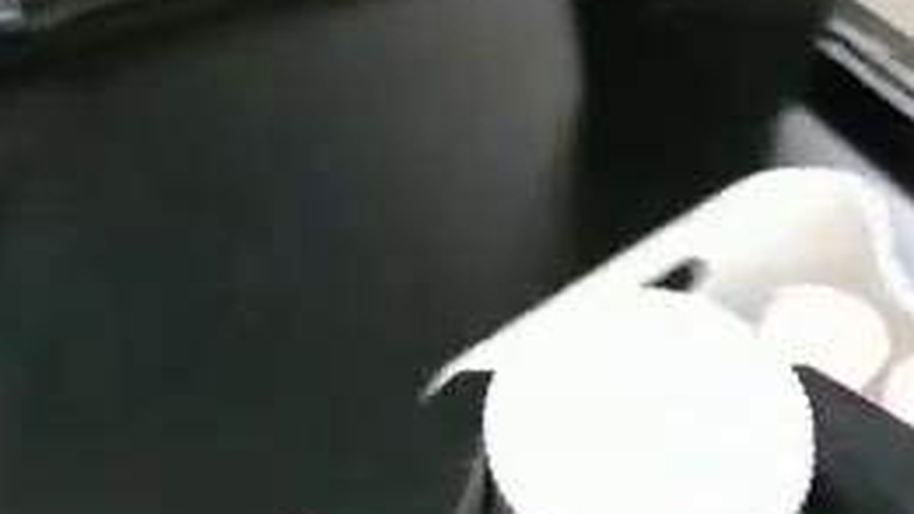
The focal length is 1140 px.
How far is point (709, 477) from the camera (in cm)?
8.4
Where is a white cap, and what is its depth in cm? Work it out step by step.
Pixel: (649, 452)
Opposite edges: (499, 492), (812, 414)
Apparent span = √((812 - 499)² + (492 - 414)²) = 323 px
Physical span ≈ 2.6 cm
Depth = focal length × physical span / apparent span = 1140 × 2.6 / 323 = 9.2 cm
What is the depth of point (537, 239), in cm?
39.4
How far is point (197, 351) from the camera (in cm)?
35.2
